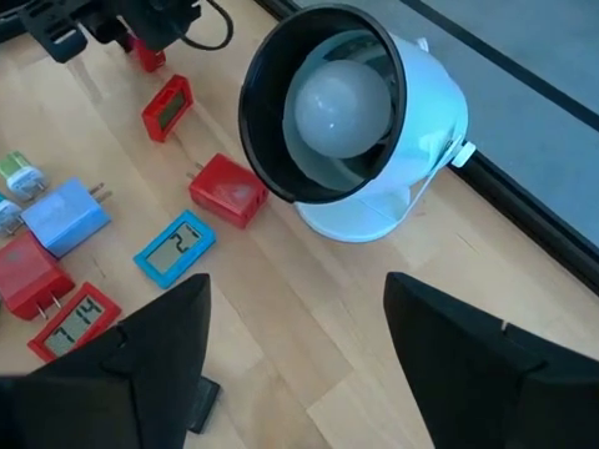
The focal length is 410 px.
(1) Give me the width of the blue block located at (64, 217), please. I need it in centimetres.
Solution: Around 5.5 cm, I'd say.
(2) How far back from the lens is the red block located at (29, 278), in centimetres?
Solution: Its depth is about 31.8 cm.
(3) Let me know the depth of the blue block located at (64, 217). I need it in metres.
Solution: The depth is 0.342 m.
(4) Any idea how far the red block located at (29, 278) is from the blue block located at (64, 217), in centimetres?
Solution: They're about 5.7 cm apart.
